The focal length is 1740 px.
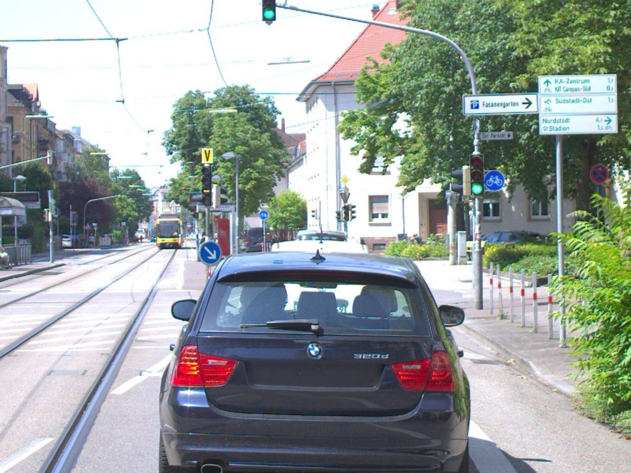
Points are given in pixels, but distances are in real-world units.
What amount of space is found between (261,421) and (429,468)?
2.95 feet

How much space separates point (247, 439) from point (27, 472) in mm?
2649

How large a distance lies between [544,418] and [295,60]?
54.5 metres

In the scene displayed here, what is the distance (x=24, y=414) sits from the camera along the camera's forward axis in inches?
573

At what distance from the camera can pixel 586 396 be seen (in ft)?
54.5

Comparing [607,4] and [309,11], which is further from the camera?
[607,4]

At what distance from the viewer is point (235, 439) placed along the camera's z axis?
8893 mm

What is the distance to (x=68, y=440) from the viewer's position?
499 inches

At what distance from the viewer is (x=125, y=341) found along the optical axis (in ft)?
78.5

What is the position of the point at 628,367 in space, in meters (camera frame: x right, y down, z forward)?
(2.59, 1.08, 14.42)

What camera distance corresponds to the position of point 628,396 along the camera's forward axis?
14335mm

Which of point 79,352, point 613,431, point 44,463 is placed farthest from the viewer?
point 79,352

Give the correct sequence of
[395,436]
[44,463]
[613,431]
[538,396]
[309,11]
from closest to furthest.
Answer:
1. [395,436]
2. [44,463]
3. [613,431]
4. [538,396]
5. [309,11]

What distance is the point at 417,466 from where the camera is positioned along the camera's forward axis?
8960mm

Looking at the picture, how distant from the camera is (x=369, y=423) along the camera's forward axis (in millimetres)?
8960

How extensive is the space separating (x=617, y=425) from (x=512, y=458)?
2420 millimetres

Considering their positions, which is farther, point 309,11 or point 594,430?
point 309,11

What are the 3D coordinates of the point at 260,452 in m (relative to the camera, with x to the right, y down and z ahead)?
(-0.28, 1.09, 8.84)

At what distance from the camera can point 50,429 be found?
13.3 m

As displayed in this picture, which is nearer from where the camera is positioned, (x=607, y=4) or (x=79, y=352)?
(x=79, y=352)

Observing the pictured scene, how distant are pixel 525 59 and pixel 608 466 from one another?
39977mm

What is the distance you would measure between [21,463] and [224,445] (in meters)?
2.86

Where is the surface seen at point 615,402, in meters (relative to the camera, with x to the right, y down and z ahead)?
(2.57, 1.42, 14.95)
